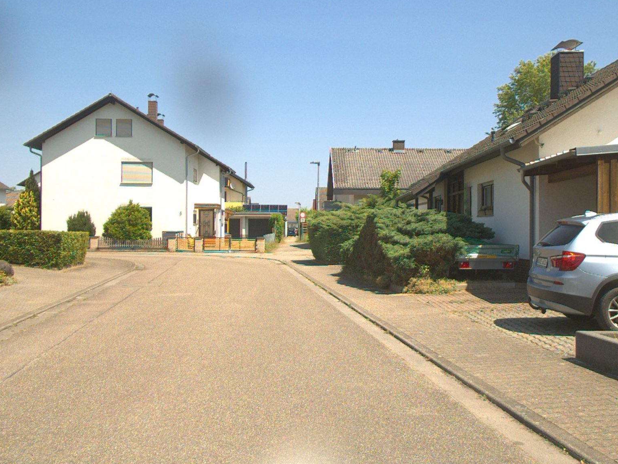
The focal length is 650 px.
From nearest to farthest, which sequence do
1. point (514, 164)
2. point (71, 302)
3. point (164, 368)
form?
point (164, 368) → point (71, 302) → point (514, 164)

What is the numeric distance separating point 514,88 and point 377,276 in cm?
5611

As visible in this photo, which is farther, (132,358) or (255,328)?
(255,328)

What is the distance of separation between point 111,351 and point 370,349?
330 centimetres

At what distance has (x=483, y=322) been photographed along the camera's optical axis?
10.3 m

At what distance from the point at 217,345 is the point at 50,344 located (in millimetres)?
2361

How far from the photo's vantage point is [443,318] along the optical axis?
11.0m

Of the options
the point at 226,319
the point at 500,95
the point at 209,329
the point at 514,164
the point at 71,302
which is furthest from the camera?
the point at 500,95

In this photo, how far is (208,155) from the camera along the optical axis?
46623 millimetres

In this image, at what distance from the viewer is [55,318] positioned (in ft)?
38.3

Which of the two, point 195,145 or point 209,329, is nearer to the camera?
point 209,329

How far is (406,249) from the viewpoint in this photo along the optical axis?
51.9 ft

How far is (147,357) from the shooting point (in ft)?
25.7

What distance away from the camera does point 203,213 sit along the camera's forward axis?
47731 mm

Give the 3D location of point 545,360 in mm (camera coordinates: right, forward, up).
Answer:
(2729, 7440, -1407)

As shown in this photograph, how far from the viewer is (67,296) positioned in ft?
50.4

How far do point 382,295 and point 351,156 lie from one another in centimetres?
3402

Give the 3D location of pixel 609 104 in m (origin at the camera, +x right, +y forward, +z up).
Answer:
(7.18, 15.33, 2.89)

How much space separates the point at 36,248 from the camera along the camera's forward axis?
21284 mm

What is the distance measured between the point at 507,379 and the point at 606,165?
6.96 m

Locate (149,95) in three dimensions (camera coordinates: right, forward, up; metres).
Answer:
(-11.07, 45.49, 8.99)

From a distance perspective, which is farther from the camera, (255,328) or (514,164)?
(514,164)

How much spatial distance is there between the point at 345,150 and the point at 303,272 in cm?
2741
